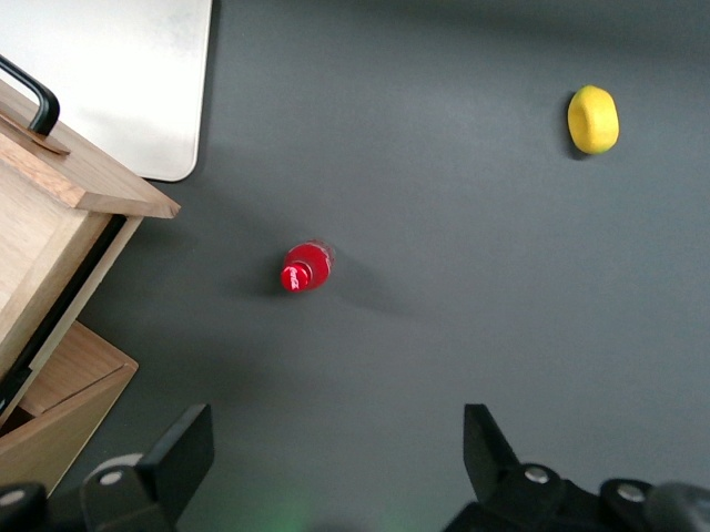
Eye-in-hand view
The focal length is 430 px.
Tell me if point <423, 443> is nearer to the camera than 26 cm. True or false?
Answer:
false
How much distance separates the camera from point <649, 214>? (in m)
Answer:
0.586 m
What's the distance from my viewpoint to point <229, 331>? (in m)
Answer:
0.608 m
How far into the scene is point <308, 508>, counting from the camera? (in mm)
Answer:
640 mm
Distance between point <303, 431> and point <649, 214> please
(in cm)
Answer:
57.9 cm
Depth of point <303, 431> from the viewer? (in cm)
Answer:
62.5 cm
